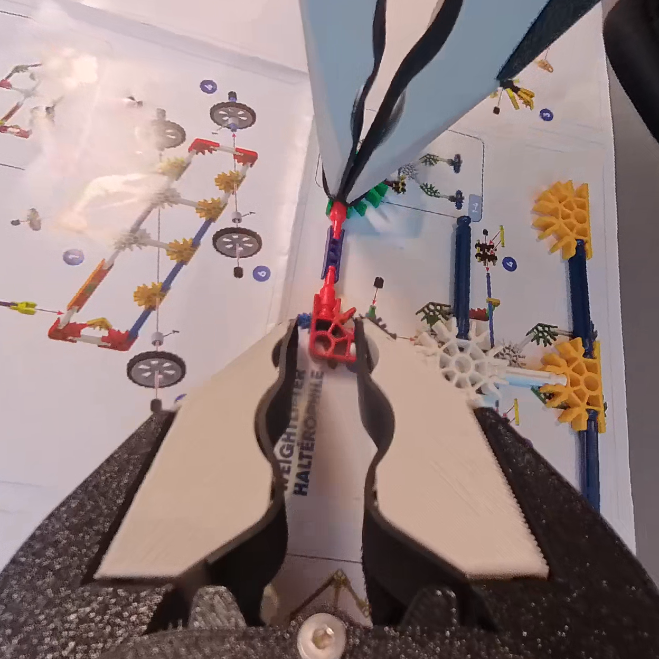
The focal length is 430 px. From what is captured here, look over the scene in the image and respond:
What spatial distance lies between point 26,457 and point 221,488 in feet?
0.31

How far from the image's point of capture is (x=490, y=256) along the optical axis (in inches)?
7.28

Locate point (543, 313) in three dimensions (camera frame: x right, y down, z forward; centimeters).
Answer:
(9.0, -0.5, 17.9)

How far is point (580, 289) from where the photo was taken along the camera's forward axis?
7.16 inches

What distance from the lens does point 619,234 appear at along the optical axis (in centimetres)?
20.0

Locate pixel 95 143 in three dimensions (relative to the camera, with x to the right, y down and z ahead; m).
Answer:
(-0.089, -0.069, 0.172)

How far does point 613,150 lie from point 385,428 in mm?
206

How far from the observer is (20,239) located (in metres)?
0.15

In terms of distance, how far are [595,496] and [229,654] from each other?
154mm

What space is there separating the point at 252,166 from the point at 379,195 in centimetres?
5.3

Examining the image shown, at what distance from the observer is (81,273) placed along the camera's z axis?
153mm

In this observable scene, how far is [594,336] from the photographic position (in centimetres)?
17.9

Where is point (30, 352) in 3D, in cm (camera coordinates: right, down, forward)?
(-9.8, 0.9, 14.1)

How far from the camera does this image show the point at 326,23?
12.4cm

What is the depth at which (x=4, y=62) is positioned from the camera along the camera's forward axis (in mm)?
177

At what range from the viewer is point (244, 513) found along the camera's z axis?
0.228 ft
